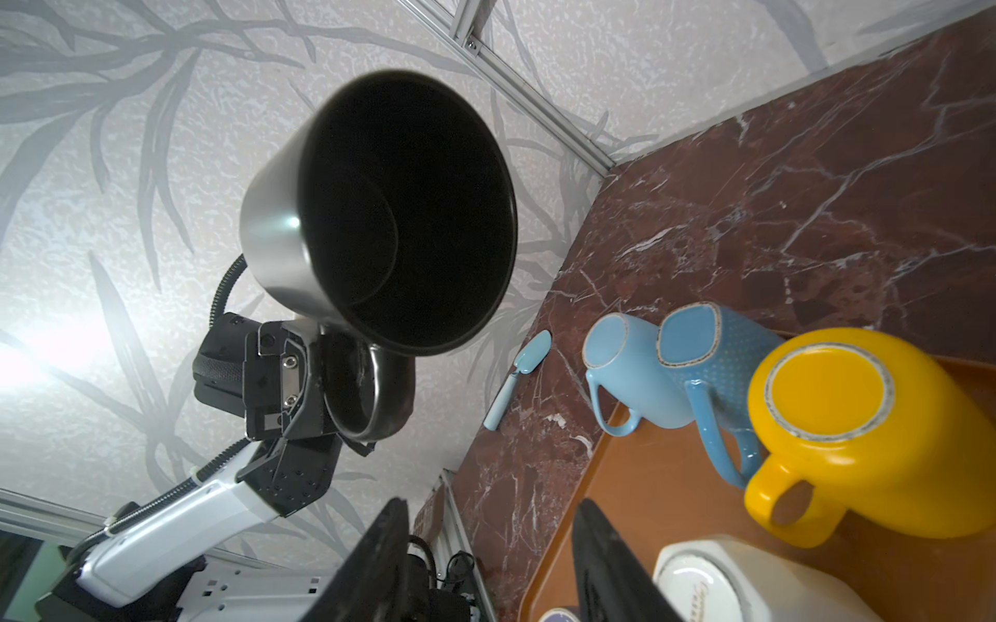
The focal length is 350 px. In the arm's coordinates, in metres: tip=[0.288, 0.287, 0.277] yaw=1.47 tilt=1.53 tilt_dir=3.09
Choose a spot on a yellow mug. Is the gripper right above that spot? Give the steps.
Yellow mug: at (866, 422)
Where the gripper would land: below the picture
Gap right in the picture ≈ 0.078 m
Gap up in the picture ≈ 0.058 m
Picture right, in the arm's axes = (cos(yaw), sin(yaw)) = (cos(1.47), sin(1.47)) = (0.101, 0.995)
Picture up, in the arm's axes = (-sin(yaw), cos(yaw)) = (-0.995, 0.101)
Move = gap right × picture right + gap up × picture up = 0.078 × (0.101, 0.995) + 0.058 × (-0.995, 0.101) = (-0.050, 0.083) m
Goal = tip + move = (0.288, 0.287) + (-0.050, 0.083) = (0.238, 0.370) m
Length of the move = √((-0.050)² + 0.083²) = 0.097 m
Lined up (within 0.02 m)? 0.097 ≥ 0.02, so no
